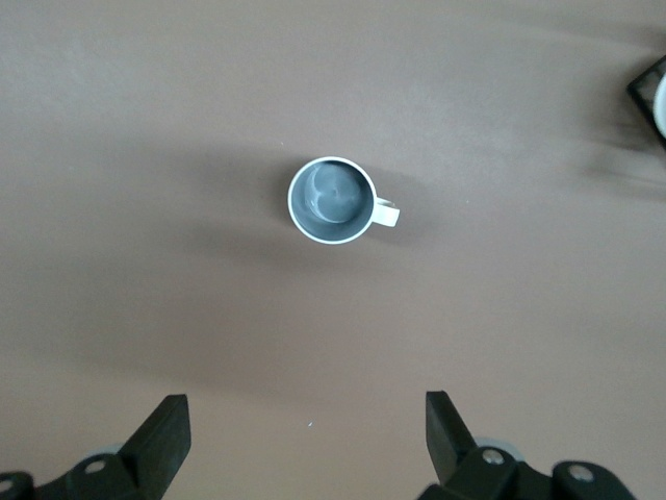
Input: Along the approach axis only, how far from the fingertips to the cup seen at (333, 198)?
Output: 30.9 centimeters
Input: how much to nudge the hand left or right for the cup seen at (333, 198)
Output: 1.1 centimeters right
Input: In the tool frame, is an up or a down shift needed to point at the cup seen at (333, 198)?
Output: up
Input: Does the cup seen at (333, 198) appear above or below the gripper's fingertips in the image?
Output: above
